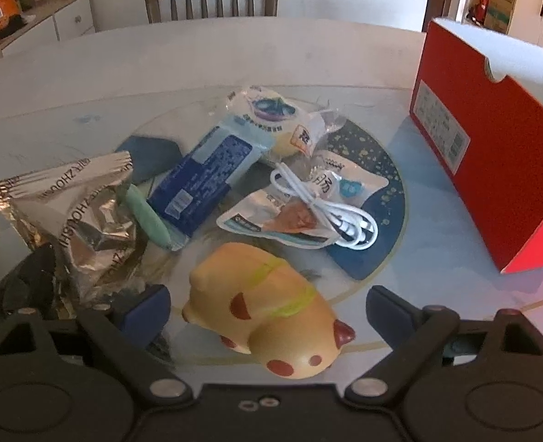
Question: If you measured straight from the yellow toy @ (264, 309) to the spot at pixel (257, 379) with a ruler, what would you get?
Answer: Around 5.7 cm.

Question: Any worktop in view?
Answer: Yep.

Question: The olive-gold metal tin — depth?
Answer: I can't find the olive-gold metal tin in this picture.

Question: Where in the image can you see the red box?
Answer: (521, 172)

